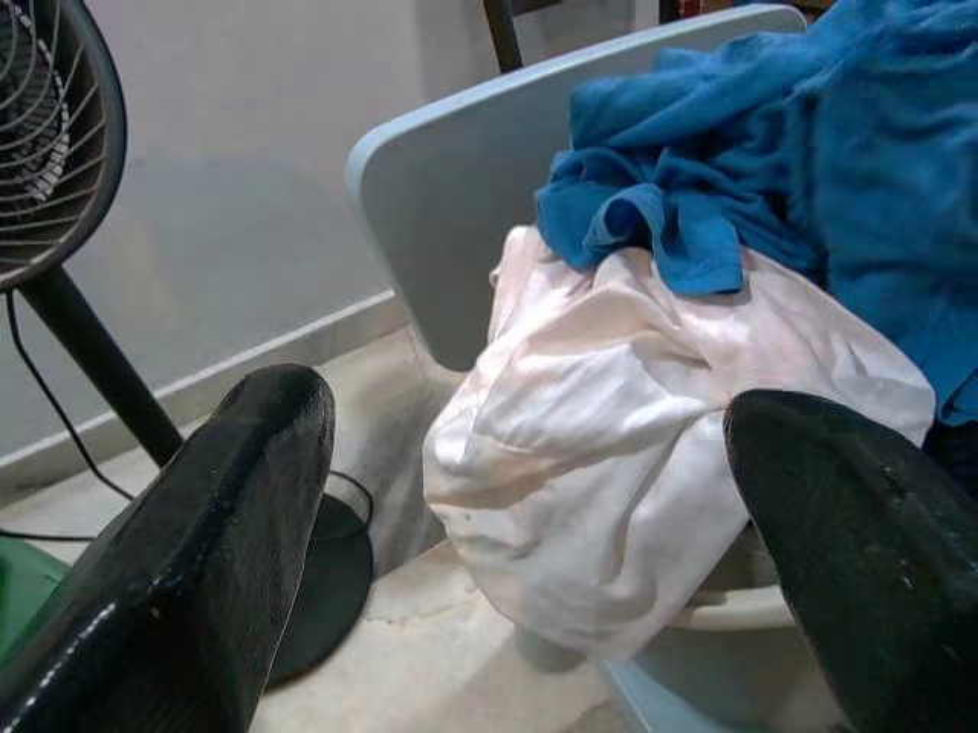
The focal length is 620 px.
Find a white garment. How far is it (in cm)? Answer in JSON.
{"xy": [582, 489], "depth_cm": 22.3}
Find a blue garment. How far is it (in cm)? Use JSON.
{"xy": [819, 148], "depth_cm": 20.3}
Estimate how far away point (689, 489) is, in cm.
20.5
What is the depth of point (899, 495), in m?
0.065
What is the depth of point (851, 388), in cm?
19.4
